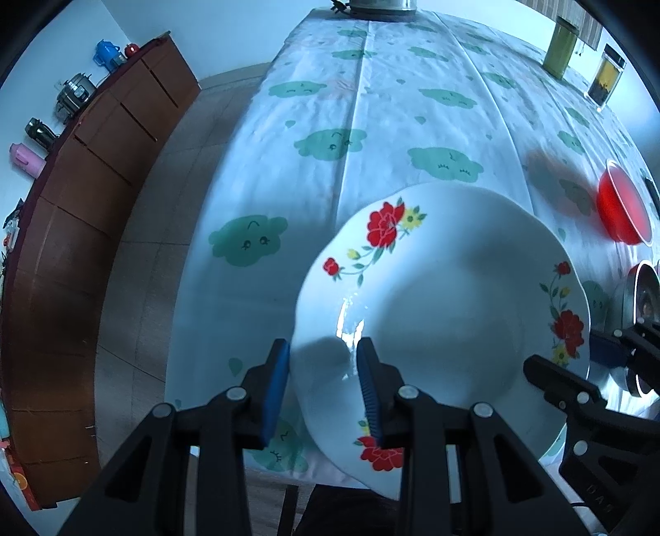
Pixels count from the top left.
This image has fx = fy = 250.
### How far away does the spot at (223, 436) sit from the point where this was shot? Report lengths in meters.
About 0.056 meters.

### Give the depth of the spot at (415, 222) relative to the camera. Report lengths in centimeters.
About 13.2 centimeters.

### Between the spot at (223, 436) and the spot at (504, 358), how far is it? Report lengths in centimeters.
About 15.4 centimeters.

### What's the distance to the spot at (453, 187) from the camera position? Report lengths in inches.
About 4.9 inches.

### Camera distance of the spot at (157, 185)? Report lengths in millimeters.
About 1364 millimeters.

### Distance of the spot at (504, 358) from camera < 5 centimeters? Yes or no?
No.

